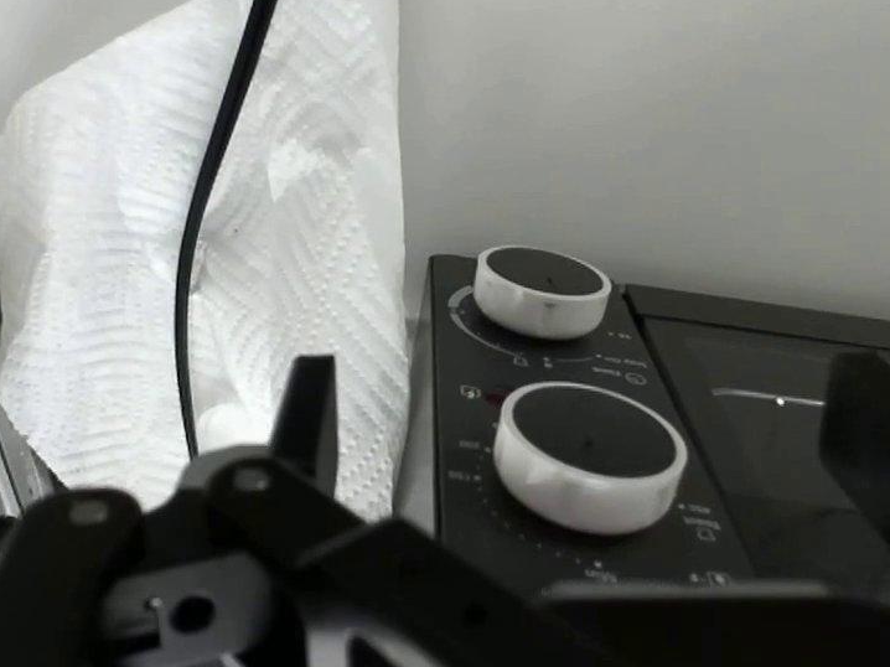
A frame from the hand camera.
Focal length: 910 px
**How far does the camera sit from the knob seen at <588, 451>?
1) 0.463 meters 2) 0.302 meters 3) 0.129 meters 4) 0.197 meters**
4) 0.197 meters

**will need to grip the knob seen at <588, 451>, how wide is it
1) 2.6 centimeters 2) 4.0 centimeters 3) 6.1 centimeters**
2) 4.0 centimeters

